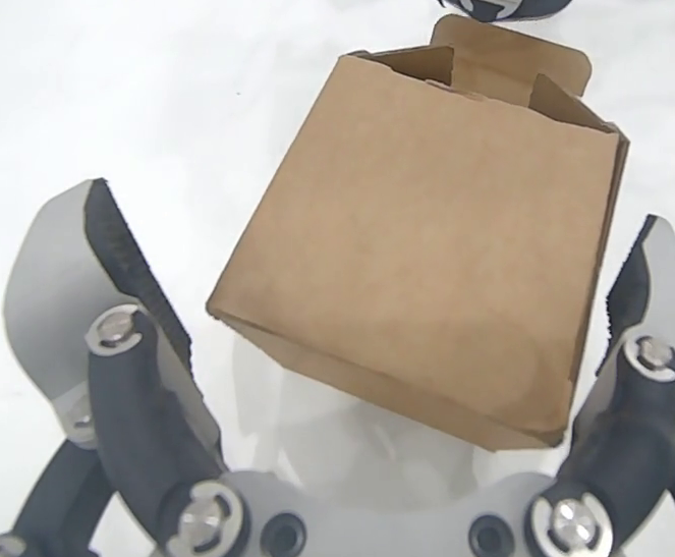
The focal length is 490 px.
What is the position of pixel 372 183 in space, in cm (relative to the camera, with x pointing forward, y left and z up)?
(11.7, -0.8, 2.3)

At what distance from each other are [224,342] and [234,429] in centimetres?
3.1

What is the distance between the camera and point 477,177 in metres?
0.114

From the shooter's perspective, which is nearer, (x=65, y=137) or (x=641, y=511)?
(x=641, y=511)

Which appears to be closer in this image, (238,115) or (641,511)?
(641,511)

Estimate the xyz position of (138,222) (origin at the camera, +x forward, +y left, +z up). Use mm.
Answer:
(218, 85, 24)

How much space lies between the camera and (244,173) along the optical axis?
0.219 metres

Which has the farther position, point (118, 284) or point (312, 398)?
point (312, 398)

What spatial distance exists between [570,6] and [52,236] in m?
0.265

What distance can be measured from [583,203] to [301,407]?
0.396 feet

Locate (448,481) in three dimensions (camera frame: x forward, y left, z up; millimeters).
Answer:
(171, -37, -67)

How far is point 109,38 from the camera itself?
10.07 inches

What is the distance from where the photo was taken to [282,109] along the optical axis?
0.749 feet

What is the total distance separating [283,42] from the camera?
242 millimetres

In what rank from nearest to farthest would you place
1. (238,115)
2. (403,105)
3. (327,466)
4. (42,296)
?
1. (42,296)
2. (403,105)
3. (327,466)
4. (238,115)

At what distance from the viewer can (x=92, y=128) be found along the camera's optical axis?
0.776 feet

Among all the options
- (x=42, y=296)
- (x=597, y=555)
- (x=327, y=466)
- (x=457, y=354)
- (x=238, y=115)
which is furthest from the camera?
(x=238, y=115)

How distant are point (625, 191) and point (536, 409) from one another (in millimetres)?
144

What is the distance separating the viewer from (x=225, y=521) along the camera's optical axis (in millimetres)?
65

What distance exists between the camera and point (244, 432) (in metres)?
0.184

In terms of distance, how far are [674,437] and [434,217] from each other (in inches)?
2.46

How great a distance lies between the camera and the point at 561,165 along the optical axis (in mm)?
112

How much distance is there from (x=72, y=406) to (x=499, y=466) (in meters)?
0.135
